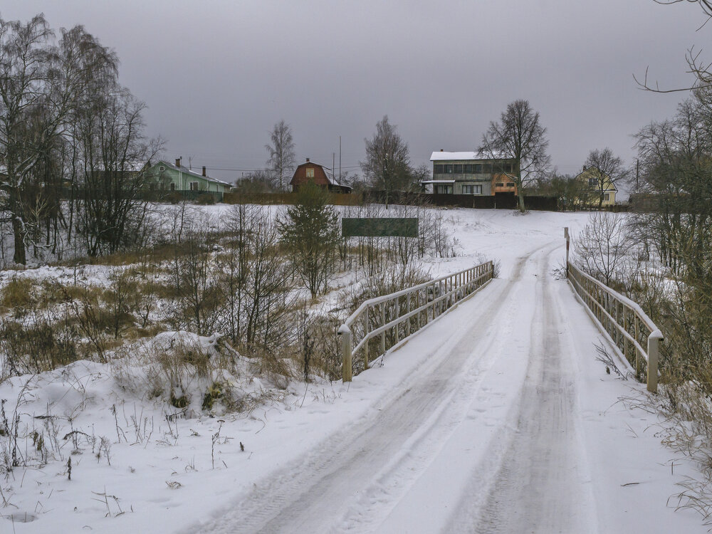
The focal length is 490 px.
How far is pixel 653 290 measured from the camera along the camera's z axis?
9511mm

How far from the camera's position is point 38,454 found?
444cm

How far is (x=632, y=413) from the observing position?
6024 millimetres

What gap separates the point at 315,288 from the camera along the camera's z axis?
24738 mm

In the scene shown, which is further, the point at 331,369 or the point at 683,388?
the point at 331,369

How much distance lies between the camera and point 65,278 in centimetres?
2307

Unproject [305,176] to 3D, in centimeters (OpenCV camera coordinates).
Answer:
(-808, -1448, 7883)

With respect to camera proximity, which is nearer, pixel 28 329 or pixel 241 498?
pixel 241 498

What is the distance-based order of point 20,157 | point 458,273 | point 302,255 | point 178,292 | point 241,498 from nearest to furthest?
point 241,498 → point 178,292 → point 458,273 → point 302,255 → point 20,157

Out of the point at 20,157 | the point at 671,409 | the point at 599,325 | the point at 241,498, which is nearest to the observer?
the point at 241,498

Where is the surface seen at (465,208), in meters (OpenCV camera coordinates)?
(14.67, -7.90, 66.03)

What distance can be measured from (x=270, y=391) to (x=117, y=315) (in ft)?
34.0

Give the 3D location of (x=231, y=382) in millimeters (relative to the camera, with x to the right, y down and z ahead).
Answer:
(-1595, 1475, 6252)

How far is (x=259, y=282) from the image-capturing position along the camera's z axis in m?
12.7

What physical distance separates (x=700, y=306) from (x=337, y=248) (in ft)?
83.6

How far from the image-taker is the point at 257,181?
247ft

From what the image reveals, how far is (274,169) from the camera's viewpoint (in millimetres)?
71616

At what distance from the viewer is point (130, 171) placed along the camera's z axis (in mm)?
37023

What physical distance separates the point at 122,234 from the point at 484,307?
1176 inches

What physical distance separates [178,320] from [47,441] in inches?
328

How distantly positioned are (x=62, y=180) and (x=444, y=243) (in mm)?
31003

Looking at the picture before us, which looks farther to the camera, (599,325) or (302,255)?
(302,255)

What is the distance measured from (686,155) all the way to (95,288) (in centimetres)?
3281
